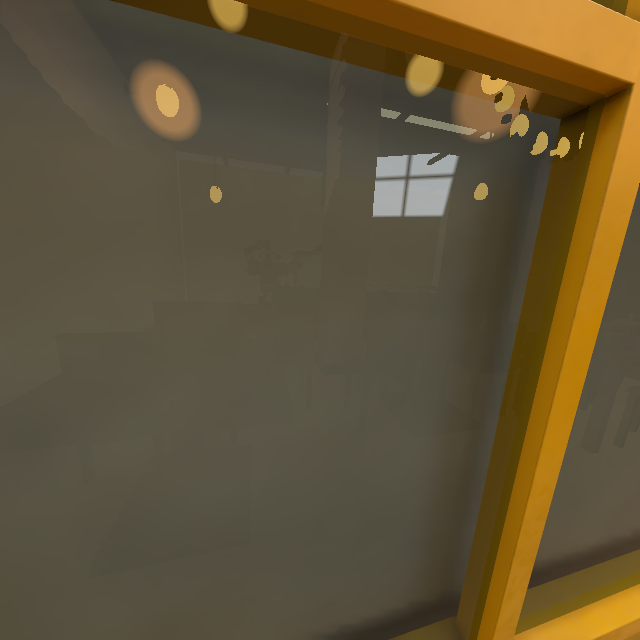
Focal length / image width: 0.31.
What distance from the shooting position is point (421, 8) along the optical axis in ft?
0.63

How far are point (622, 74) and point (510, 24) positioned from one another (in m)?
0.14

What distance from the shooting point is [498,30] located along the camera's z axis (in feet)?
0.69

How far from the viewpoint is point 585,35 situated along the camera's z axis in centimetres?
22.9

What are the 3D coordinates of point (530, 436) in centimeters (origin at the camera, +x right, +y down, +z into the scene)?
(29.6, 16.4, 35.1)

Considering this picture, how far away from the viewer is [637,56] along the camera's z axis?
0.25 meters

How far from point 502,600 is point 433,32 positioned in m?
0.73

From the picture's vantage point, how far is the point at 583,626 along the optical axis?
0.50 meters

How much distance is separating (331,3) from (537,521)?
650 millimetres

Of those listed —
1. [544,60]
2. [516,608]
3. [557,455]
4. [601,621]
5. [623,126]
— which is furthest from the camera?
[601,621]

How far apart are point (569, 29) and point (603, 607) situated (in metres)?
1.00

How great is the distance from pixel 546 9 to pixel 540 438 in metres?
0.46

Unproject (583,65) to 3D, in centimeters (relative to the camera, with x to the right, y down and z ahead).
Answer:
(24.8, -24.0, 23.5)

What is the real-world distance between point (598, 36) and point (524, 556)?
2.119 feet

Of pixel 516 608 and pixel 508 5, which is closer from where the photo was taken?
pixel 508 5

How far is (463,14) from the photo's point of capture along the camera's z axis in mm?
199

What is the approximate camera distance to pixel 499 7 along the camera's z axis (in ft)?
0.67

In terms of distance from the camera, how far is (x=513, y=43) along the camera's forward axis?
0.705 feet

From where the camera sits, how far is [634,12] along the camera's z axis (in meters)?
0.25

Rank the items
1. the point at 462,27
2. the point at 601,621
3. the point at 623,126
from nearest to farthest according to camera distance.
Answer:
the point at 462,27
the point at 623,126
the point at 601,621

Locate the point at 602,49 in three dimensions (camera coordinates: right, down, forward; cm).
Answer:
(26.7, -25.6, 23.6)

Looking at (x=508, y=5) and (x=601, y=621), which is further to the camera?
(x=601, y=621)

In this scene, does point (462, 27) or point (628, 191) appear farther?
point (628, 191)
